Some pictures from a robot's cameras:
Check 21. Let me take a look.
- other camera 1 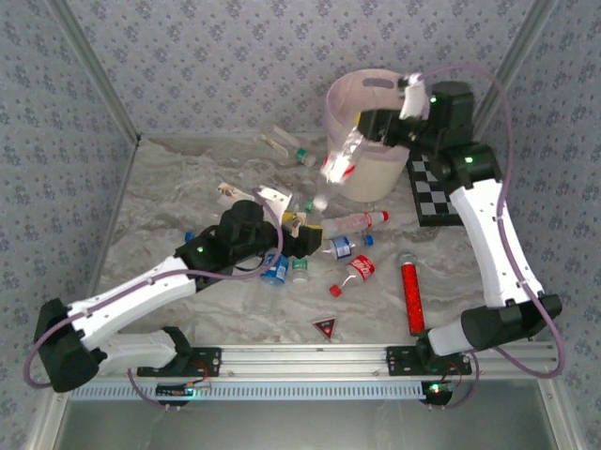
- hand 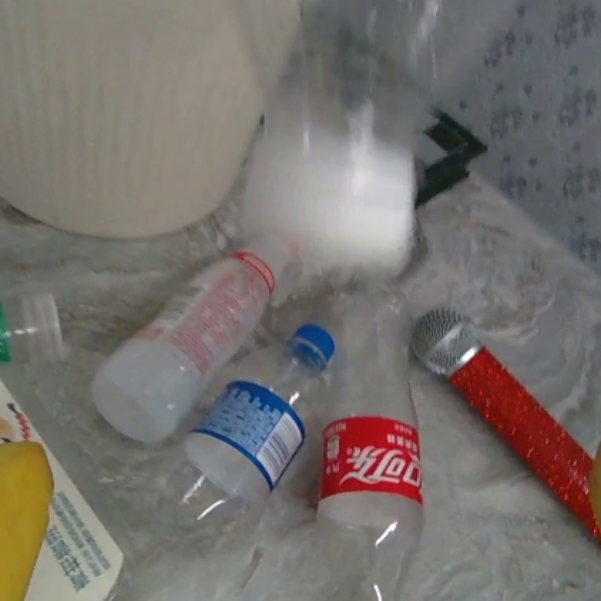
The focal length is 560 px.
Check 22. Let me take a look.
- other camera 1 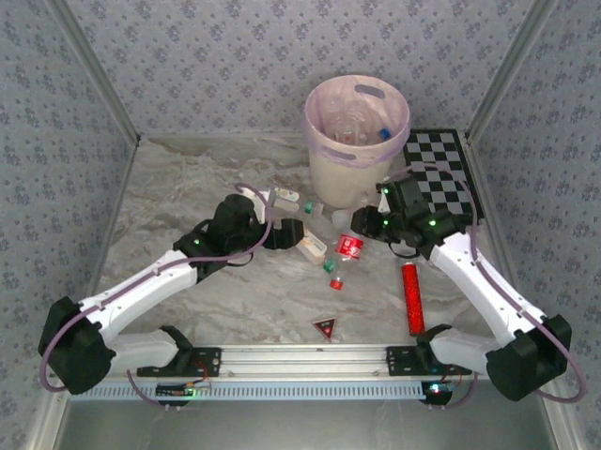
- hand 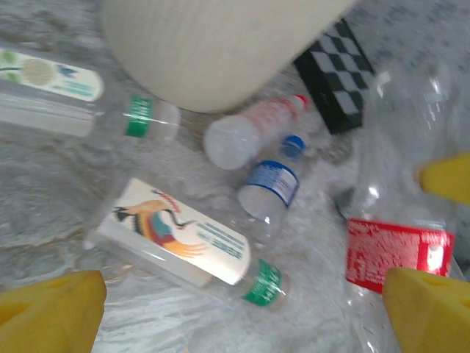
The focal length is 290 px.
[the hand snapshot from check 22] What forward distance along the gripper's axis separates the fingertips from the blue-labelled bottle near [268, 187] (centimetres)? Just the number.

21.3

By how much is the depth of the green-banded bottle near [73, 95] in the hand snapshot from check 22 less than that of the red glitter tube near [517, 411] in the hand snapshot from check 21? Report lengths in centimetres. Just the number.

17.7

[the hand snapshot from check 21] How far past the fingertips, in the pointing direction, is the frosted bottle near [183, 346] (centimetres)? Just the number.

20.0

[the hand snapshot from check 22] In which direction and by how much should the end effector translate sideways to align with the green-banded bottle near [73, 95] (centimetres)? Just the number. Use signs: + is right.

-13.4

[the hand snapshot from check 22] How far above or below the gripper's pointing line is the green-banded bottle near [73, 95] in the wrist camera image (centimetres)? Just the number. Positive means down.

-3.2

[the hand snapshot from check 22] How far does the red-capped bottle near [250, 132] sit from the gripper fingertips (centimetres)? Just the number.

22.9

